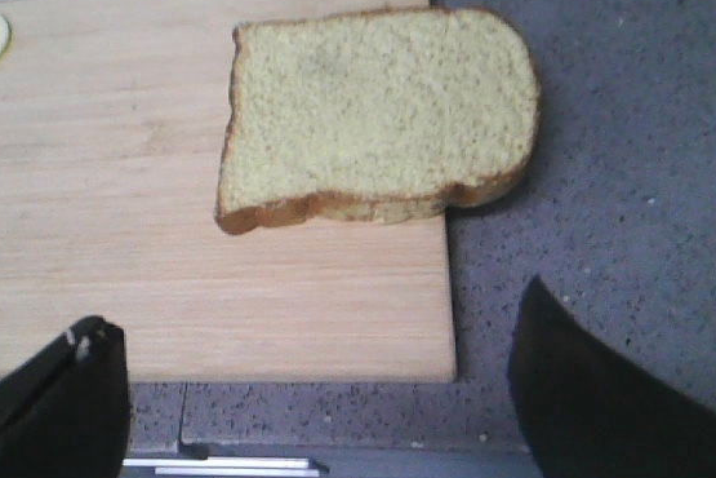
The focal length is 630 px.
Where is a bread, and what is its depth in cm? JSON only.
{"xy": [387, 116], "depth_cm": 28.2}
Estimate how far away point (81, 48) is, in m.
0.37
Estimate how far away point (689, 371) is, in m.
0.24
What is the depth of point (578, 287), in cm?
26.1
